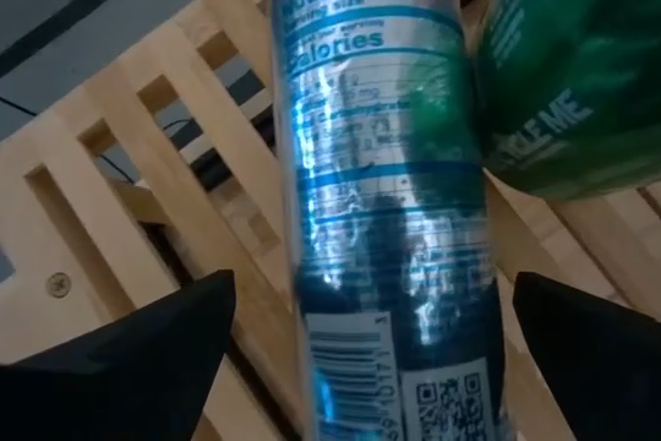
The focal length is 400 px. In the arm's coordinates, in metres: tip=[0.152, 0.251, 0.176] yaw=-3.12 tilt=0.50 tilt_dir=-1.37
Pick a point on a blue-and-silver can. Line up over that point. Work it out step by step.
Blue-and-silver can: pixel (375, 210)
Spot straight below the gripper: (384, 293)
Gap right in the image ≈ -0.002 m
Gap up in the image ≈ 0.017 m
Image right, in the arm's axes = (cos(yaw), sin(yaw)) = (cos(-3.12), sin(-3.12)) = (-1.000, -0.022)
Image up, in the arm's axes = (-sin(yaw), cos(yaw)) = (0.022, -1.000)
Move = gap right × image right + gap up × image up = -0.002 × (-1.000, -0.022) + 0.017 × (0.022, -1.000) = (0.002, -0.017) m
Goal = tip + move = (0.152, 0.251) + (0.002, -0.017) = (0.154, 0.234) m
Distance to move = √(0.002² + (-0.017)²) = 0.017 m
Lined up already (within 0.02 m)? 0.017 < 0.02, so yes
